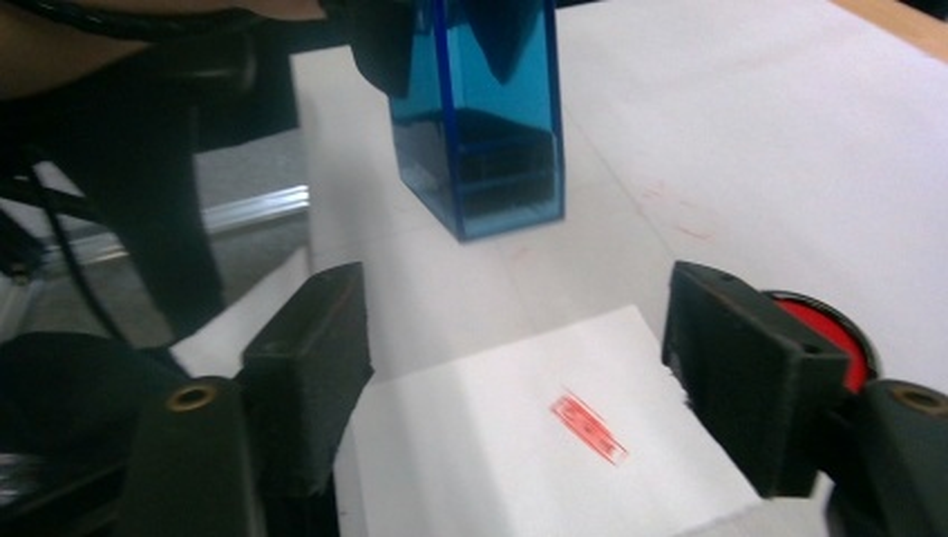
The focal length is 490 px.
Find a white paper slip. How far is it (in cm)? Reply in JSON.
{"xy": [537, 439], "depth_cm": 21.3}
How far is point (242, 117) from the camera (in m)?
1.292
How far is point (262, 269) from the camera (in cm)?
117.9
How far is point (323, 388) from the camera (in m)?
0.077
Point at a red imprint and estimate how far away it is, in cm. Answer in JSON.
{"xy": [577, 417], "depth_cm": 21.8}
